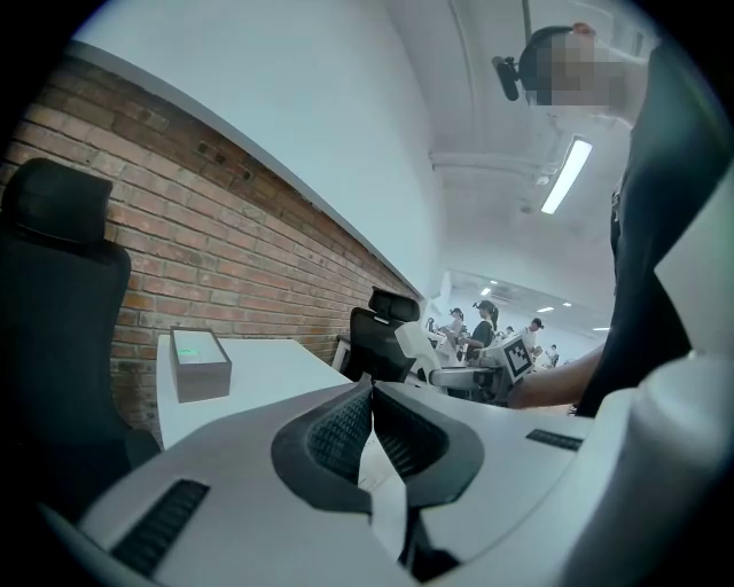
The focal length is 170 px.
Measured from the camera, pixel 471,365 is 30.0 centimetres away.
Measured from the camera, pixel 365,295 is 149.6 centimetres away.
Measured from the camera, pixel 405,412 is 7.4 centimetres away.
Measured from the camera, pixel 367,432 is 9.0 centimetres away.
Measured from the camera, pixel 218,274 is 52.2 centimetres away.
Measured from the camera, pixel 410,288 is 255.9 centimetres away.
